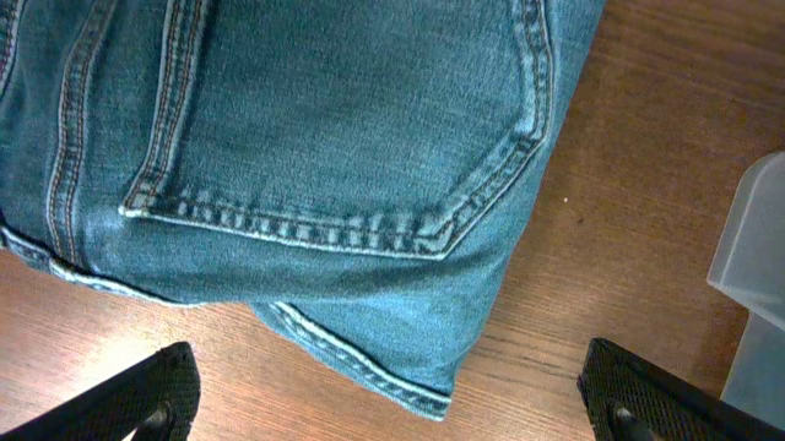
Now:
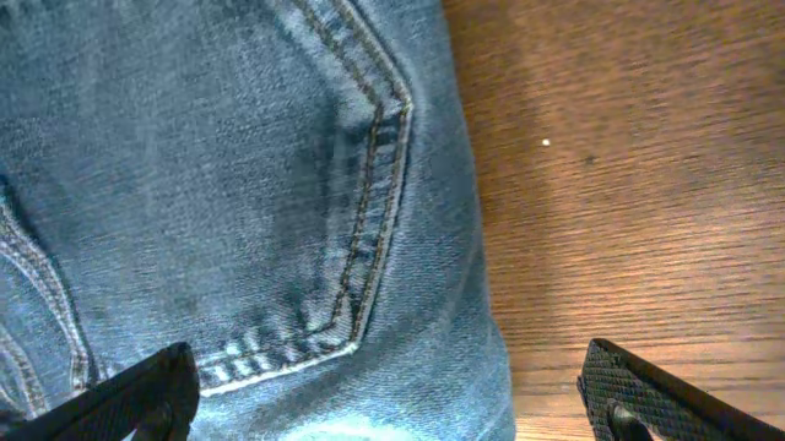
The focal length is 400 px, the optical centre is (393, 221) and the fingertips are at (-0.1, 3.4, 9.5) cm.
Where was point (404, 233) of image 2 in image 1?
[503, 205]
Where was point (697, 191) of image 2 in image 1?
[619, 263]
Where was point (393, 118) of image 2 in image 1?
[532, 140]
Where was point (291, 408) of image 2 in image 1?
[375, 280]
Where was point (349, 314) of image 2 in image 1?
[449, 236]
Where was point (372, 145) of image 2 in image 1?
[516, 148]
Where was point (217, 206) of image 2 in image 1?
[412, 126]
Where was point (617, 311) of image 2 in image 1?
[548, 314]
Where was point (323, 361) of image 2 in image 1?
[415, 258]
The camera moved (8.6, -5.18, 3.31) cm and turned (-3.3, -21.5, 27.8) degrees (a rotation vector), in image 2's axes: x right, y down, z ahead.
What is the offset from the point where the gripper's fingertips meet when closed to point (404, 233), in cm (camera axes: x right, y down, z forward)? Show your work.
Same point in image 1: (503, 205)
Lens distortion: small
Without the rotation = (503, 205) rotated by (3.3, 21.5, -27.8) degrees = (655, 77)
Parallax in x = 655 − 404 = 251 px
Pixels from centre = 655 − 393 = 262 px
Depth = (focal length × move right − pixels from centre × move ahead) / parallax = (400 × 8.6 − 262 × 3.31) / 251 = (3440 − 867.22) / 251 = 2572.78 / 251 = 10.3 cm
Right of the camera = (x − centre x) × depth / focal length = (404 − 393) × 10.3 / 400 = 0.3 cm
Down from the camera = (y − centre y) × depth / focal length = (233 − 221) × 10.3 / 400 = 0.3 cm
From the fingertips = (right, down, depth) − fingertips = (0.3, 0.3, 10.3) − (-0.1, 3.4, 9.5) = (0.4, -3.1, 0.8) cm
If I closed now, would that point be between the fingertips? no
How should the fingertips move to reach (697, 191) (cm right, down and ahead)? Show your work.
Same point in image 1: (619, 263)
Lens distortion: small
Without the rotation = (619, 263) rotated by (3.3, 21.5, -27.8) degrees = (865, 54)
Parallax in x = 865 − 697 = 168 px
Pixels from centre = 865 − 393 = 472 px
Depth = (focal length × move right − pixels from centre × move ahead) / parallax = (400 × 8.6 − 472 × 3.31) / 168 = (3440 − 1562.32) / 168 = 1877.68 / 168 = 11.2 cm
Right of the camera = (x − centre x) × depth / focal length = (697 − 393) × 11.2 / 400 = 8.5 cm
Down from the camera = (y − centre y) × depth / focal length = (191 − 221) × 11.2 / 400 = -0.8 cm
From the fingertips = (right, down, depth) − fingertips = (8.5, -0.8, 11.2) − (-0.1, 3.4, 9.5) = (8.6, -4.2, 1.7) cm
If I closed now, would that point be between the fingertips? no
